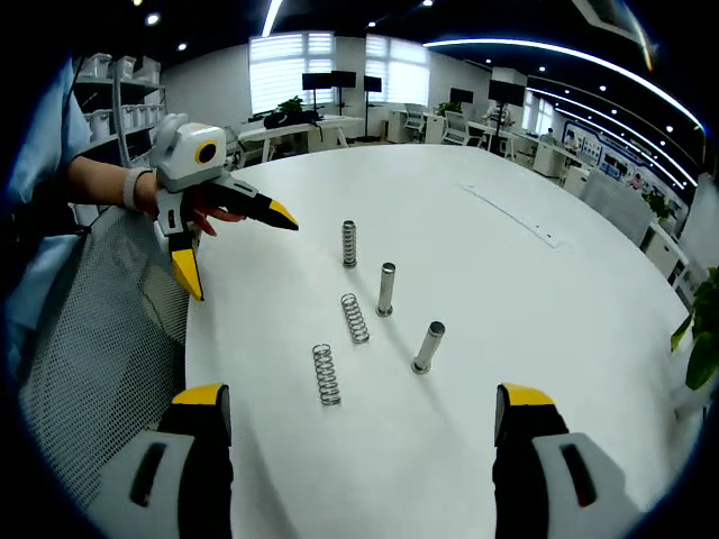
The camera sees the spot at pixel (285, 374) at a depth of 18.9 cm.
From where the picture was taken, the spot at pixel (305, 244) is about 33.1 cm away.
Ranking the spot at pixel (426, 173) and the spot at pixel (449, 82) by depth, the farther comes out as the spot at pixel (449, 82).
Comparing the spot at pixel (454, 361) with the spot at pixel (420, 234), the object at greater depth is the spot at pixel (420, 234).
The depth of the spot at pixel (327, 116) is 226.8 cm.
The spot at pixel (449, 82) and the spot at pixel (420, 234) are 597.2 cm apart.
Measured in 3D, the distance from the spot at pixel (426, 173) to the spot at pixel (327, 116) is 239.7 cm.
